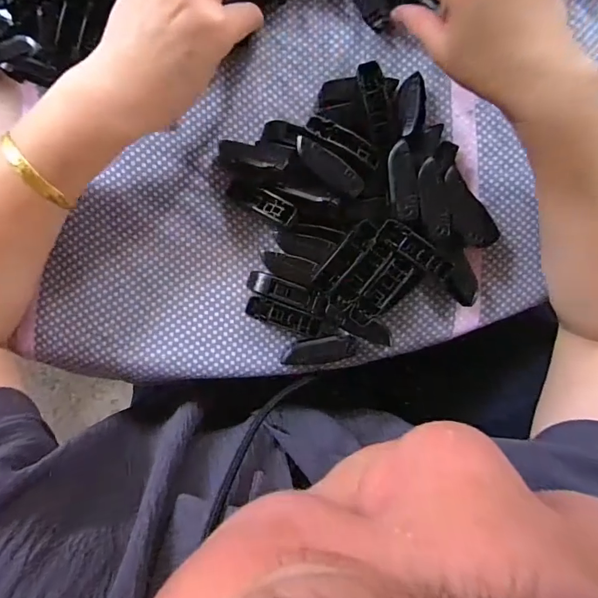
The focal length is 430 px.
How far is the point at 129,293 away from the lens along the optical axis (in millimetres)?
307

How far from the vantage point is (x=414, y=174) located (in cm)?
29.5

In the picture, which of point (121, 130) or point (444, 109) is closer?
point (121, 130)

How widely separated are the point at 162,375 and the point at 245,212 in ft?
0.450

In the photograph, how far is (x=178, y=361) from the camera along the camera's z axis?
1.033 feet

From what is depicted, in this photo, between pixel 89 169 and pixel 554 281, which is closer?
pixel 89 169

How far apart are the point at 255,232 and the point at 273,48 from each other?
13.6 centimetres

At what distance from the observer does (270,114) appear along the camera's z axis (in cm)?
31.4

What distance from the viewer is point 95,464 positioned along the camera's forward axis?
0.832 ft

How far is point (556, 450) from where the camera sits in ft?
0.929

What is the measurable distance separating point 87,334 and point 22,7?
0.224 m

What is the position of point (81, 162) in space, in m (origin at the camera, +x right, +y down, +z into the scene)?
(-0.131, -0.082, 0.245)

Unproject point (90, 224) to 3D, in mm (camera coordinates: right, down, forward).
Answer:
(-153, -55, 300)

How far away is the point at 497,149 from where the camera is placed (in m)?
0.333

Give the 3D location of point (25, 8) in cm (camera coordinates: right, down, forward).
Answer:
(-18.1, -19.2, 26.6)

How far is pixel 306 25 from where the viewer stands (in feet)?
1.034

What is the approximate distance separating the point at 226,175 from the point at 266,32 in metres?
0.110

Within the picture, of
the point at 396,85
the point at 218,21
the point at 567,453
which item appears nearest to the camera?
the point at 218,21

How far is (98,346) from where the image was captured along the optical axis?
306mm

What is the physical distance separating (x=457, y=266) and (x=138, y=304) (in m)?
0.233

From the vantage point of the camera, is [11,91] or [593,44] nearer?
[11,91]

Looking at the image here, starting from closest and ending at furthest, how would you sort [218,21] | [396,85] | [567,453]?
[218,21] < [567,453] < [396,85]

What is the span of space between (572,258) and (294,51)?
0.804 feet
